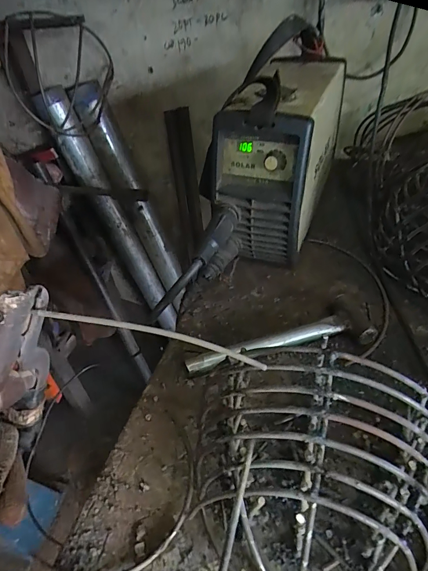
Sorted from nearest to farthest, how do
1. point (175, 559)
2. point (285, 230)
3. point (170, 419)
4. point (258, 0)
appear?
1. point (175, 559)
2. point (170, 419)
3. point (285, 230)
4. point (258, 0)

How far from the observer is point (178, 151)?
1004mm

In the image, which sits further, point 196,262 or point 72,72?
point 72,72

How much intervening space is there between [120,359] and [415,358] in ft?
3.506

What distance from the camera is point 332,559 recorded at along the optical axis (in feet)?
1.046

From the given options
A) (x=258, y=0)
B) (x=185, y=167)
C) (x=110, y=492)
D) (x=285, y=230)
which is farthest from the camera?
(x=185, y=167)

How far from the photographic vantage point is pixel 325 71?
0.586 metres

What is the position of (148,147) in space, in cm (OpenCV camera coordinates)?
(-19.6, -41.5, 110.9)

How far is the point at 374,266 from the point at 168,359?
14.00 inches

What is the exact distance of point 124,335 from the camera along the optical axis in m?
1.202

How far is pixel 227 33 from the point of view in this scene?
0.792 m

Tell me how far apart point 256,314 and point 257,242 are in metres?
0.112

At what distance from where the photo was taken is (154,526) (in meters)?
0.342

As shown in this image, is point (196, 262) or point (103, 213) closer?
point (196, 262)

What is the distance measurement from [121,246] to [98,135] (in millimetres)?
339

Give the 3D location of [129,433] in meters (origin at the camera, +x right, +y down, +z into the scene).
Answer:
(-0.093, 0.162, 0.407)

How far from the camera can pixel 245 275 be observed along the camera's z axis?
61.2 cm

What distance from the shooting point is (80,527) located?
34.1 cm

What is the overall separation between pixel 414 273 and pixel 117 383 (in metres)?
1.138

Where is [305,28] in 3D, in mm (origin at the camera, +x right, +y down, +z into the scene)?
(146, -408, 586)

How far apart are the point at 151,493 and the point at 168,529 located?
0.036 meters

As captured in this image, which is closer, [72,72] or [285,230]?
[285,230]

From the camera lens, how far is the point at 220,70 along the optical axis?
0.847 meters
